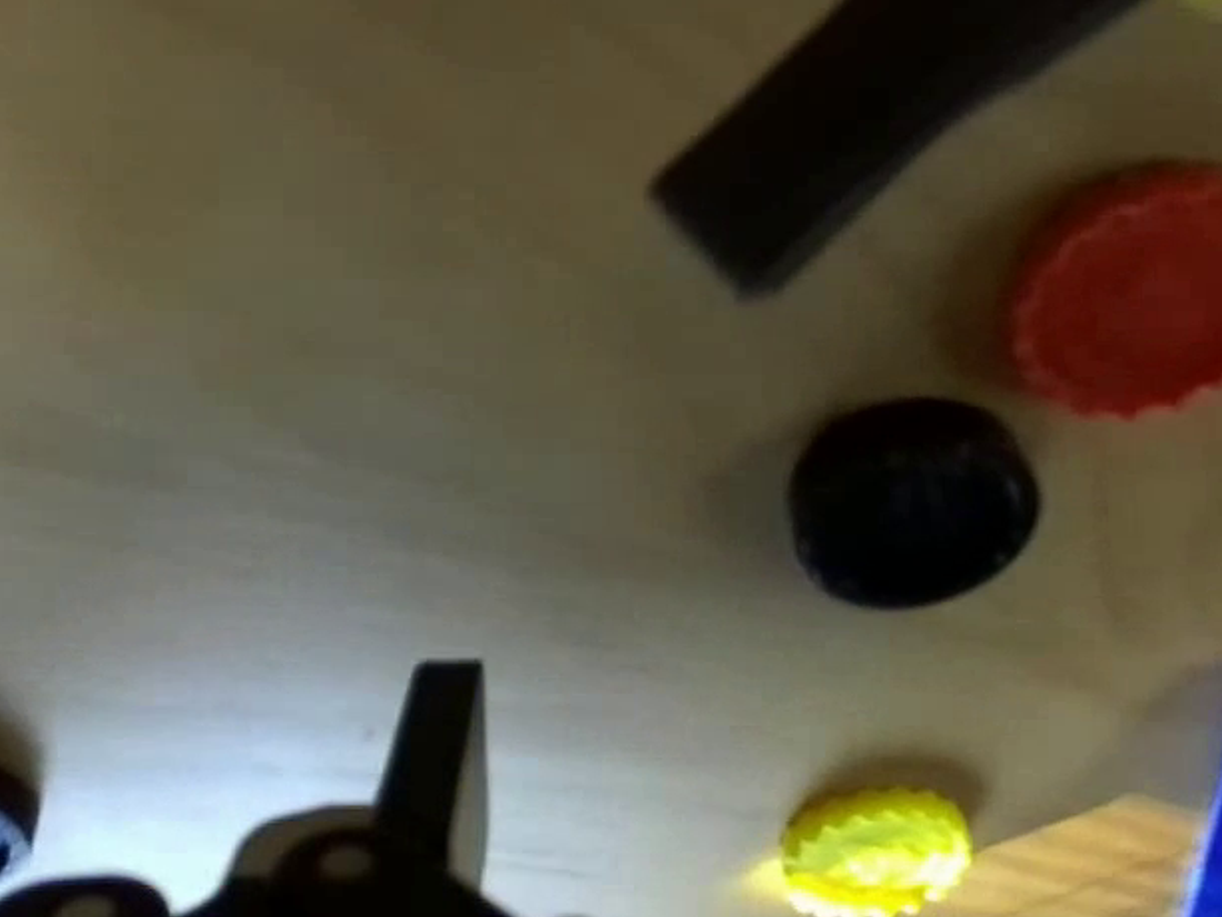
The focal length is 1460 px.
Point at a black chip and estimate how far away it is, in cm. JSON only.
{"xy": [914, 505], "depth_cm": 18.1}
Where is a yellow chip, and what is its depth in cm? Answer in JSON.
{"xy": [878, 854], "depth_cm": 24.2}
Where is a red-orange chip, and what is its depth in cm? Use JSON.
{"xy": [1155, 288], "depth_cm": 16.3}
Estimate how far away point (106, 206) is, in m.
0.151
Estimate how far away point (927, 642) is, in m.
0.211
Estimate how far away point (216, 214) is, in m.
0.152
